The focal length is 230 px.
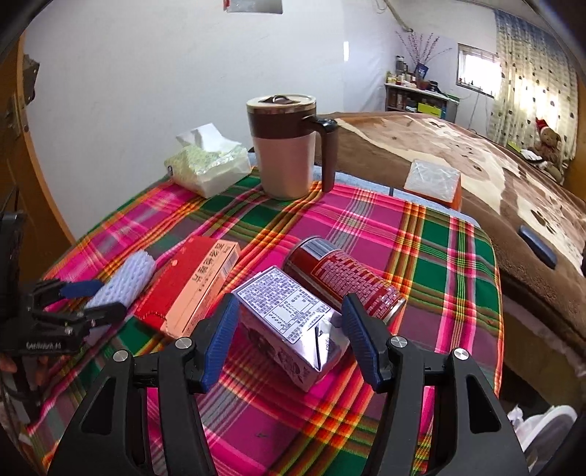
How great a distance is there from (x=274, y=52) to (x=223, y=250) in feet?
4.77

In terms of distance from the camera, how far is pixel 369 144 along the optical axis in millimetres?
601

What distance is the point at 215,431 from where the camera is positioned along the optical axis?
107 millimetres

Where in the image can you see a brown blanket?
(494, 176)

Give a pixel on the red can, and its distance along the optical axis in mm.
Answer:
[347, 278], 141 mm

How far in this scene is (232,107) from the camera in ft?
3.69

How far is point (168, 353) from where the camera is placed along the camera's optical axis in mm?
68

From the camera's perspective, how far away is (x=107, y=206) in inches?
37.91

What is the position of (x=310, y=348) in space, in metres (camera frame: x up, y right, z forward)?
(-0.053, 0.012, 0.106)

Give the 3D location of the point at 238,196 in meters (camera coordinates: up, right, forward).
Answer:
(0.069, -0.070, 0.320)

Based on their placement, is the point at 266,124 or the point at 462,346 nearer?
the point at 462,346

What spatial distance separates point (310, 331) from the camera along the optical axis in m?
0.11

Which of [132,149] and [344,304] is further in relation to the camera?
[132,149]

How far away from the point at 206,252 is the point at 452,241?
28.0cm

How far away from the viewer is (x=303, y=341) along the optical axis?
10.8 centimetres

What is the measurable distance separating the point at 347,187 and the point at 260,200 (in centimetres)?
12.4

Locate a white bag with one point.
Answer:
(541, 424)

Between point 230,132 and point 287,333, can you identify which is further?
point 230,132

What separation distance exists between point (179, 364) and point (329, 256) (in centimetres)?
11.8

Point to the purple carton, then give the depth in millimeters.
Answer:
(293,322), 116 millimeters

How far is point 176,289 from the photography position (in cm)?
17.7
